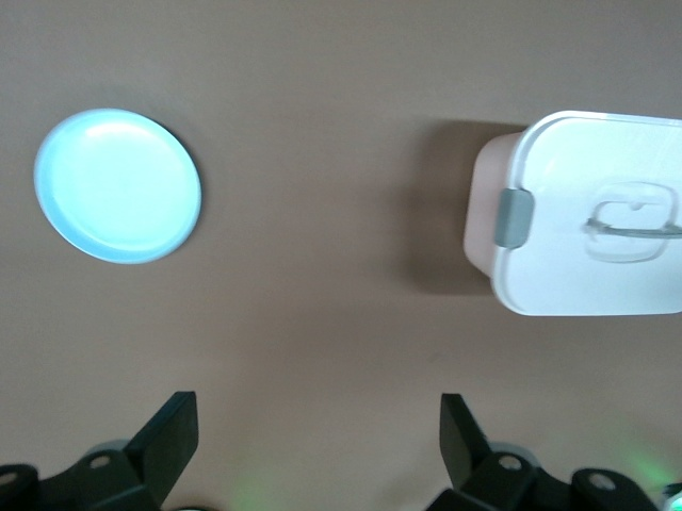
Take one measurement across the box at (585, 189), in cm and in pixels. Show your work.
True span ~ 24.3 cm
Endpoints: (585, 112), (585, 315)
Apparent span = 315 - 112 = 203 px
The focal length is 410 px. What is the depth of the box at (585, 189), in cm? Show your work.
Depth = focal length * true span / apparent span = 410 * 24.3 / 203 = 49.1 cm
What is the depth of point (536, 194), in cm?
45.1
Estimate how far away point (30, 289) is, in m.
0.528
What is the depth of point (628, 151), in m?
0.459
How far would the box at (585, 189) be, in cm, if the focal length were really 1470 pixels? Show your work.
Depth = focal length * true span / apparent span = 1470 * 24.3 / 203 = 176.0 cm
